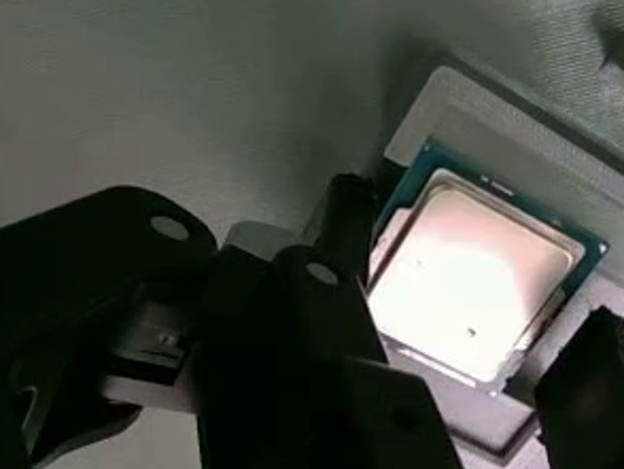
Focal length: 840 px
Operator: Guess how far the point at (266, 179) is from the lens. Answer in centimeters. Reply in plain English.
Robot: The range from the camera to the point at (266, 179) is 15.5 centimeters.
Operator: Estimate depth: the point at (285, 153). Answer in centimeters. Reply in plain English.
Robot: The point at (285, 153) sits 15.3 centimeters from the camera.
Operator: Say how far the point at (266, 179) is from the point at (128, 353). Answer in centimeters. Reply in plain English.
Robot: The Euclidean distance from the point at (266, 179) to the point at (128, 353) measures 5.4 centimeters.
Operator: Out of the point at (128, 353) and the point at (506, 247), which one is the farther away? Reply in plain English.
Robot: From the camera's viewpoint, the farther of the point at (128, 353) and the point at (506, 247) is the point at (506, 247).
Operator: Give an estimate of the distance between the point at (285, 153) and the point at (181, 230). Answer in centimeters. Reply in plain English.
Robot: From the point at (285, 153) to the point at (181, 230) it is 4.1 centimeters.
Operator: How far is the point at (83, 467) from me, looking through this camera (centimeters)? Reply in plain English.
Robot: The point at (83, 467) has a depth from the camera of 18.8 centimeters.
